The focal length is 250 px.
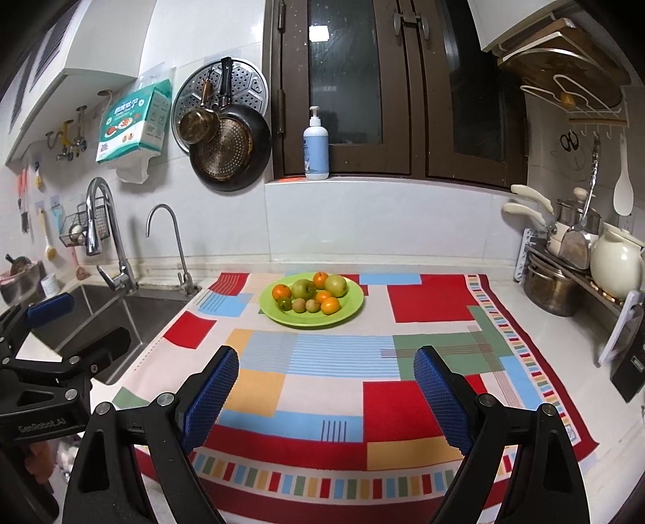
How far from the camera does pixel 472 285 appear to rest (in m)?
0.558

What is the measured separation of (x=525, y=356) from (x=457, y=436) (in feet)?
1.367

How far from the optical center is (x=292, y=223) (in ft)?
1.981

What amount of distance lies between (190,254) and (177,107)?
444mm

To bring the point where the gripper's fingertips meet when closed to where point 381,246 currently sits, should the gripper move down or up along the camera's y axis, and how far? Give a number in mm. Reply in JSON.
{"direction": "up", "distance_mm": 112}

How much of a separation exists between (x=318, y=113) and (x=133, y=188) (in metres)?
0.614

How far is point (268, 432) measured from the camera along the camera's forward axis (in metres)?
0.253

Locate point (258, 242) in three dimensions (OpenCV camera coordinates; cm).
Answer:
(-17.8, -9.0, 63.4)

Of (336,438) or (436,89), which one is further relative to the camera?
(436,89)

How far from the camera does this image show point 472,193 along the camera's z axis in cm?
52.4

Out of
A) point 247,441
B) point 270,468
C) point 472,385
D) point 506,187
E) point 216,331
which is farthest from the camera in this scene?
point 506,187

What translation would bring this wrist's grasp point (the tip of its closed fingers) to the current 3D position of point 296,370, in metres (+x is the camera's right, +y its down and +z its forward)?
(-0.046, 0.103, 0.225)

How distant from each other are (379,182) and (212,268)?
0.507 metres

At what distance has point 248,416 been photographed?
0.894ft

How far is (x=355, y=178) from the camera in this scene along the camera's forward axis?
564 millimetres

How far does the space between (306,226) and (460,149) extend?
1.556 feet

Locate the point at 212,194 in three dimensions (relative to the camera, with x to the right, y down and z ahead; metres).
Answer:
(-0.300, -0.220, 0.583)

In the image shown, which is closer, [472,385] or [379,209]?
[472,385]

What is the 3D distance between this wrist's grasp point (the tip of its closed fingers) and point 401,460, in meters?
0.203

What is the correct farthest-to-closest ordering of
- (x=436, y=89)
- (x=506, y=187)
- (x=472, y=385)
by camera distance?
1. (x=506, y=187)
2. (x=436, y=89)
3. (x=472, y=385)

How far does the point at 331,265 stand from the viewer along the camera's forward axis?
24.67 inches

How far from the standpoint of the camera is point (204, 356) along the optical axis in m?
0.374

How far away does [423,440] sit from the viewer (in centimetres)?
23.1

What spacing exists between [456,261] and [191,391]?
66.2 cm

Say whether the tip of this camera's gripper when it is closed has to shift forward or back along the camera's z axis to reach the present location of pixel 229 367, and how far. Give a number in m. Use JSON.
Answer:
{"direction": "back", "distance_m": 0.030}

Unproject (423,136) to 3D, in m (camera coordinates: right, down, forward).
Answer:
(0.253, -0.366, 0.536)

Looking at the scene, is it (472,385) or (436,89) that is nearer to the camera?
(472,385)
